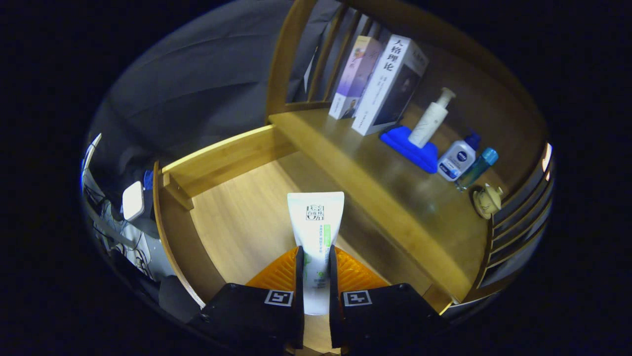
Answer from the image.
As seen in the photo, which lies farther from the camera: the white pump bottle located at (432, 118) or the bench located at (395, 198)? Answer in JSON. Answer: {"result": "white pump bottle"}
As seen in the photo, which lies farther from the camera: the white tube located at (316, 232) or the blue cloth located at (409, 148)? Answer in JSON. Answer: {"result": "blue cloth"}
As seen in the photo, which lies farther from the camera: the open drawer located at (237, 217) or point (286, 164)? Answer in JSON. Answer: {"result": "point (286, 164)"}
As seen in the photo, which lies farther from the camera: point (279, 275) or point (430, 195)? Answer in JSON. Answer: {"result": "point (430, 195)"}
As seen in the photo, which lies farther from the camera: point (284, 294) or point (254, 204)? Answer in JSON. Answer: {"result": "point (254, 204)"}
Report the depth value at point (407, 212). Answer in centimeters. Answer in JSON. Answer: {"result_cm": 19}
